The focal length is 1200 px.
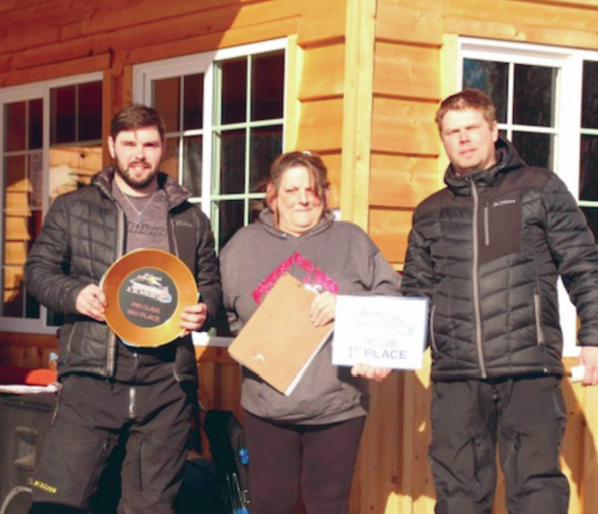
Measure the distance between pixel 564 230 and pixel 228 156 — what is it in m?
2.67

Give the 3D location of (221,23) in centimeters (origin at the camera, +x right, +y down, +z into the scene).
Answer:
(-42, -126, 647)

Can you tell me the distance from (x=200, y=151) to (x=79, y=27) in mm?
1314

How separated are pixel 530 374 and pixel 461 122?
0.95 m

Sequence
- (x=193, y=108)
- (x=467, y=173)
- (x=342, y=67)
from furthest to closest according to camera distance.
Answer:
(x=193, y=108) > (x=342, y=67) > (x=467, y=173)

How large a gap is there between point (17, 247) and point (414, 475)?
11.7ft

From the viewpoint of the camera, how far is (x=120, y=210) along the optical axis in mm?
4598

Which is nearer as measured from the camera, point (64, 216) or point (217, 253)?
point (64, 216)

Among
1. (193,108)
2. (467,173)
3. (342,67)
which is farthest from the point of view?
(193,108)

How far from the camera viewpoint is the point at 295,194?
4500 mm

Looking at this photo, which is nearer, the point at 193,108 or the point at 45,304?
the point at 45,304

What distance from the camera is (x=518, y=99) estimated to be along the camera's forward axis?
613 centimetres

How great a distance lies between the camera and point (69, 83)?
749 cm

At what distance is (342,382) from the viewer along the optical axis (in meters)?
4.44

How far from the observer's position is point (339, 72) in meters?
5.76

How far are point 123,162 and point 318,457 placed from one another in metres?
1.35

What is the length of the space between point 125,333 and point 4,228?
13.0 ft

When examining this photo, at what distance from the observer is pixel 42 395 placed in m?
5.66

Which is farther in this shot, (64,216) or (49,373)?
(49,373)

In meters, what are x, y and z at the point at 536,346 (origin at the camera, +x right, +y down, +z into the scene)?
(0.85, 0.32, 4.29)

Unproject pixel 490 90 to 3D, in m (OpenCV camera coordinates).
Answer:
(0.97, -0.84, 6.05)

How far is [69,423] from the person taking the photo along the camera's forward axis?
4.57 metres

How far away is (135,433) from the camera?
4625mm
